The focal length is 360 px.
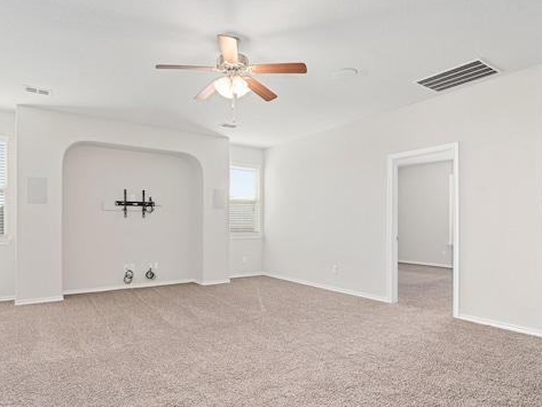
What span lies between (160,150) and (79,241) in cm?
195

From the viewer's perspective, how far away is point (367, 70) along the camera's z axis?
12.5 ft

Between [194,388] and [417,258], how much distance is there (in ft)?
26.5

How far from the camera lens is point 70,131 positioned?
513 centimetres

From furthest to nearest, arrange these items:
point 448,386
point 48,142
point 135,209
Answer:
point 135,209, point 48,142, point 448,386

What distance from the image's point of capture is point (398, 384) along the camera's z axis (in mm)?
2592

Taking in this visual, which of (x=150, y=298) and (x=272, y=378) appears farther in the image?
(x=150, y=298)

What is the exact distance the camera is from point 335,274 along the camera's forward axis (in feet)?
19.7

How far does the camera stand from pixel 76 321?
4008mm

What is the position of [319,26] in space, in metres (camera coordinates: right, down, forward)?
(0.37, -1.40, 2.93)

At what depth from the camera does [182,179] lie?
662cm

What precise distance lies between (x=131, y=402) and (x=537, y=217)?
4038mm

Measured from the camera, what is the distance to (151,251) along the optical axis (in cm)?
624

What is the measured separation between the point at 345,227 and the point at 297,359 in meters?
3.14

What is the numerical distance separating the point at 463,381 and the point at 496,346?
3.29 feet

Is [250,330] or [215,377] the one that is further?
[250,330]

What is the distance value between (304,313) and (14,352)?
3.05 metres

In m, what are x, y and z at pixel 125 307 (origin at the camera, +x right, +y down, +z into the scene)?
(-1.93, 1.38, 4.68)

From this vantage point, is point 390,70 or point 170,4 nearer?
point 170,4

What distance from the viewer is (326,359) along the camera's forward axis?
304 cm

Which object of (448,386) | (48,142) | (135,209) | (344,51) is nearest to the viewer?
(448,386)

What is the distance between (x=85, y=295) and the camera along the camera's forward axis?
5.37 metres

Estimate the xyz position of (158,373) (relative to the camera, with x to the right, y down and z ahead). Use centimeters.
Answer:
(-86, 130, 271)
